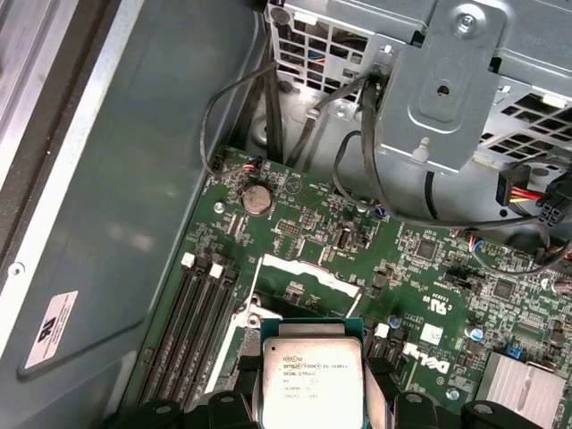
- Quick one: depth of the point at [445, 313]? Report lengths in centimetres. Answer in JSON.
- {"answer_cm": 24.1}
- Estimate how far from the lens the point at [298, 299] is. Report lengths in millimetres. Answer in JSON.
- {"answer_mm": 246}
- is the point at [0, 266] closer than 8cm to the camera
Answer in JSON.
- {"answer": false}
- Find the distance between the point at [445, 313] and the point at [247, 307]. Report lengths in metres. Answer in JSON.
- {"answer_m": 0.135}
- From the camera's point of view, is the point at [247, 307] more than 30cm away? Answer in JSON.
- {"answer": false}
